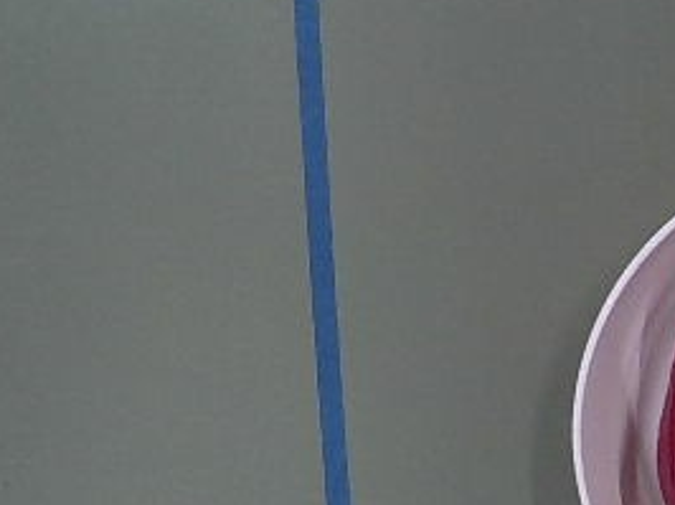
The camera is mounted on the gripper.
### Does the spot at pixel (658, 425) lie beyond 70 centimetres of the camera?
no

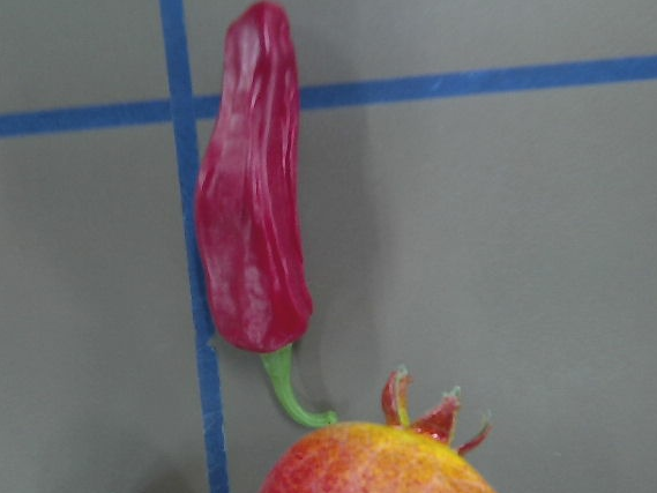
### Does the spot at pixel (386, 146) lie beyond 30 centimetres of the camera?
no

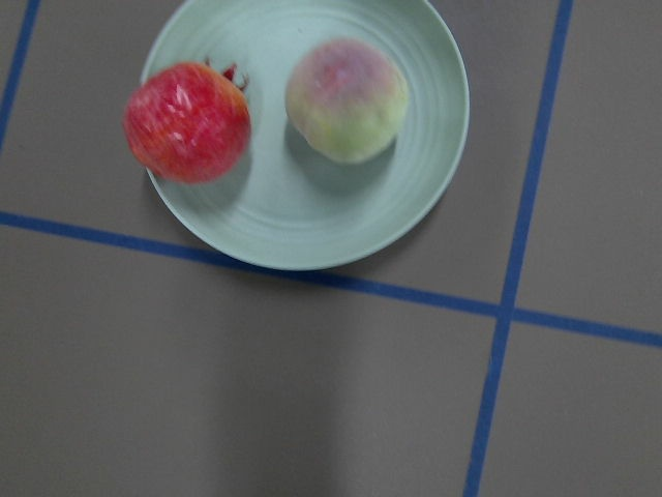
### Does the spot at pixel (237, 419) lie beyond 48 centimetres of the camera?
no

